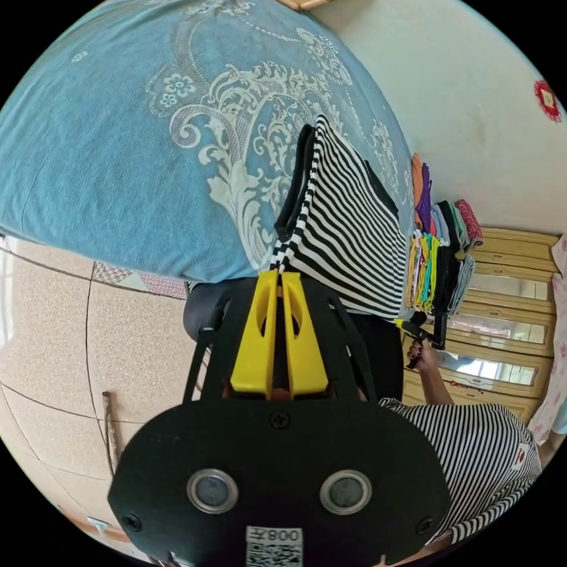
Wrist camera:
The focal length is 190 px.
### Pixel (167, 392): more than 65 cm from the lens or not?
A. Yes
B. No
A. Yes

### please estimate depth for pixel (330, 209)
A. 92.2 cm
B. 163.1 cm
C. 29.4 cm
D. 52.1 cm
D. 52.1 cm

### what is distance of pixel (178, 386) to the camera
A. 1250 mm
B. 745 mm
A. 1250 mm

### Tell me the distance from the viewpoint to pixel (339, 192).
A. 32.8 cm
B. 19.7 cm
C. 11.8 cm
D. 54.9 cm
D. 54.9 cm

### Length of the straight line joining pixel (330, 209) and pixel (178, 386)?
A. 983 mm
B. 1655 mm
B. 1655 mm

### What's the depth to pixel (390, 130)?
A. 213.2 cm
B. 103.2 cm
B. 103.2 cm

